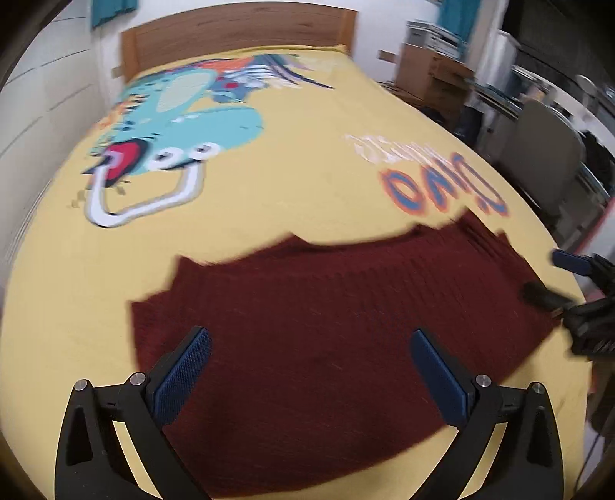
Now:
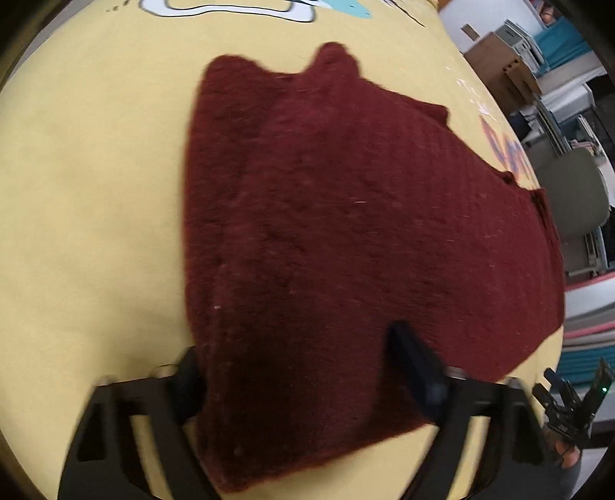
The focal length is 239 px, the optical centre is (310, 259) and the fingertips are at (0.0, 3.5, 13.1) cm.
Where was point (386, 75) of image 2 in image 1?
[255, 217]
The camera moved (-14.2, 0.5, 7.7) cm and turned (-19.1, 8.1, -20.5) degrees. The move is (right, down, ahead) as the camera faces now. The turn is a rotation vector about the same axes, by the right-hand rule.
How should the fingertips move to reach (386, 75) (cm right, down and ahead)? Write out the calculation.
Same point in image 1: (255, 217)
Lens distortion: too large to triangulate
Estimated depth ≈ 18.4 cm
Right of the camera ≈ 7.9 cm
Down from the camera ≈ -19.3 cm
From the fingertips = (right, down, depth) − fingertips = (7.9, -19.3, 18.4) − (0.0, 3.5, 13.1) = (7.9, -22.8, 5.3) cm
If I closed now, would that point be between the fingertips? no
